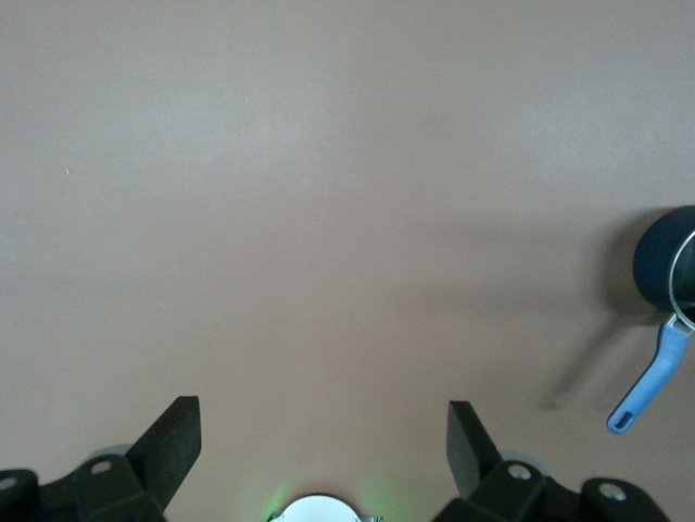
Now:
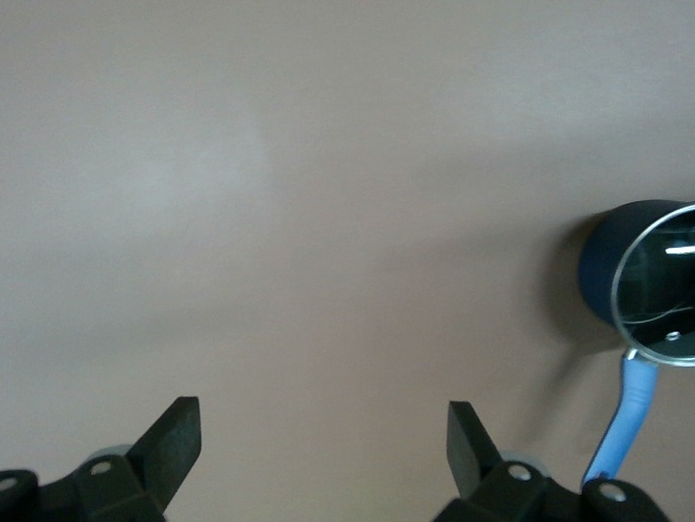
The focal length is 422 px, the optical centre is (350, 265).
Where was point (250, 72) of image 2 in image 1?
[414, 31]
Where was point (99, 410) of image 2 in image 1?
[204, 291]
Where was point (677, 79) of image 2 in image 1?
out of view
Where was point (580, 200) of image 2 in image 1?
[649, 195]
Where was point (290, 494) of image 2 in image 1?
[348, 400]
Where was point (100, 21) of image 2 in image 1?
out of view
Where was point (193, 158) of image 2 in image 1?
[348, 90]
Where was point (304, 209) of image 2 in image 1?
[428, 153]
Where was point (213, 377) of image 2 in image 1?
[311, 282]
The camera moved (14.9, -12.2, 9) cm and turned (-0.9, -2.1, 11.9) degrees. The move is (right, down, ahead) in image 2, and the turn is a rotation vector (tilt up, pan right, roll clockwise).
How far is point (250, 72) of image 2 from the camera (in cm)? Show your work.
Match in image 1: (414, 31)
Lens distortion: small
Without the rotation = (414, 31) rotated by (0.9, 2.1, -11.9) degrees = (379, 11)
Shift in x = 379 − 250 = 129 px
Pixels from centre = 379 − 350 = 29 px
Depth = (focal length × move right − pixels from centre × move ahead) ÷ shift = (422 × 14.9 − 29 × 9) ÷ 129 = (6287.8 − 261) ÷ 129 = 6026.8 ÷ 129 = 46.7 cm
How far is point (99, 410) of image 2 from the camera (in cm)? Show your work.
Match in image 1: (204, 291)
Lens distortion: small
Without the rotation = (204, 291) rotated by (0.9, 2.1, -11.9) degrees = (229, 312)
Shift in x = 229 − 99 = 130 px
Pixels from centre = 229 − 350 = -121 px
Depth = (focal length × move right − pixels from centre × move ahead) ÷ shift = (422 × 14.9 − (-121) × 9) ÷ 130 = (6287.8 − (-1089)) ÷ 130 = 7376.8 ÷ 130 = 56.7 cm
